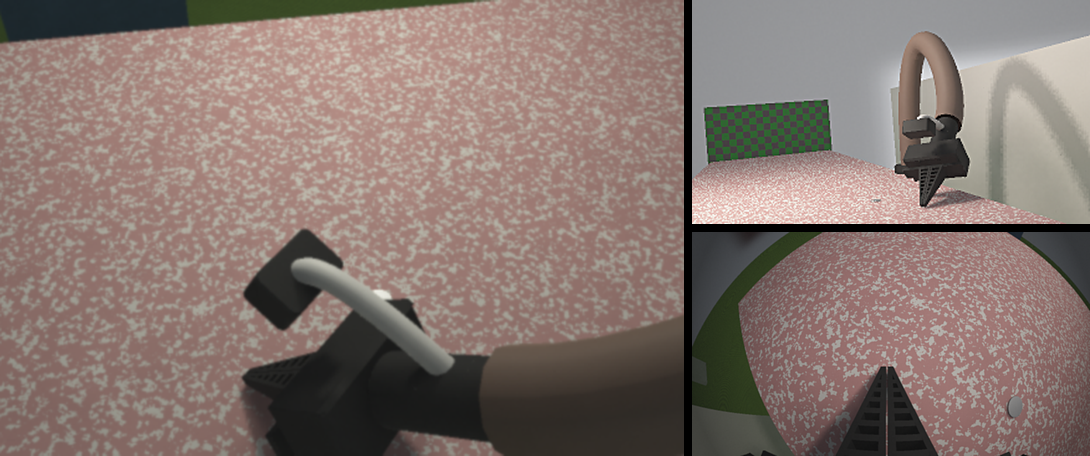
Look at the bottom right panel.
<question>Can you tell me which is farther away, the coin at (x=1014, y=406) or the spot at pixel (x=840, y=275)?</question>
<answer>the spot at pixel (x=840, y=275)</answer>
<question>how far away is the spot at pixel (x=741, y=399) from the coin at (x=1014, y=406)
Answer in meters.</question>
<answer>approx. 1.958 m</answer>
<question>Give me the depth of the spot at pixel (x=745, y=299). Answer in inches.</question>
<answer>approx. 6.8 in</answer>
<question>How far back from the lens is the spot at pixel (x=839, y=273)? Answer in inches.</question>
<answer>approx. 6.4 in</answer>
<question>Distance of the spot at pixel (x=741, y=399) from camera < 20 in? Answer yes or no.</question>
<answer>no</answer>
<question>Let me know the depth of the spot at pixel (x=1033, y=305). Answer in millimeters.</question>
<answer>approx. 131 mm</answer>
